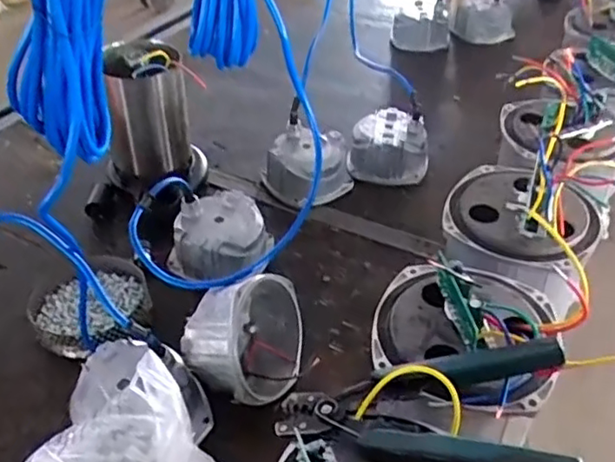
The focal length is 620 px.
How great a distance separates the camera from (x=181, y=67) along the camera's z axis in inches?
34.95

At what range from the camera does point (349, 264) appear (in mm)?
869

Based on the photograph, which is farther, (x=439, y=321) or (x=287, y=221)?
(x=287, y=221)

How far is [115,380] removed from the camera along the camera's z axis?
2.051 ft

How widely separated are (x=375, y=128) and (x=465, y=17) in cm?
61.9

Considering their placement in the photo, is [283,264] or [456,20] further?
[456,20]

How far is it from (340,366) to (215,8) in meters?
0.428

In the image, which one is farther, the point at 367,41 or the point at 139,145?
the point at 367,41

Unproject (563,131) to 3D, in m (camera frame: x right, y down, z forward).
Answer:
(0.273, -0.106, 0.657)

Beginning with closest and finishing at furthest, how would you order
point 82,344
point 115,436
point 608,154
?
point 115,436 → point 608,154 → point 82,344

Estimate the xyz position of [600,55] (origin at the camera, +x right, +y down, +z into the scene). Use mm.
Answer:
(361, -217, 759)

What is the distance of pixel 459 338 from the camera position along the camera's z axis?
445 millimetres

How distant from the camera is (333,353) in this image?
2.434 ft

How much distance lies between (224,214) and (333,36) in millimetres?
706

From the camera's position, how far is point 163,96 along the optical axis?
0.897 metres

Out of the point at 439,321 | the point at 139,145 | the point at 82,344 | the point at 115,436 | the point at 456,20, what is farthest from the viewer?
the point at 456,20

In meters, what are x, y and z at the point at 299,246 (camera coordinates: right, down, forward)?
(-0.012, 0.022, 0.880)

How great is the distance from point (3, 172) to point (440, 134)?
2.461 ft

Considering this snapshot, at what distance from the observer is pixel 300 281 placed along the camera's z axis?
2.703 ft

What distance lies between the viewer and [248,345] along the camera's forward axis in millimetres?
738

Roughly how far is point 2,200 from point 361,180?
0.590 m

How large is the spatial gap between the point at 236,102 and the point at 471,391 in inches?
39.47

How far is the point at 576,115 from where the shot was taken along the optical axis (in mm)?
648
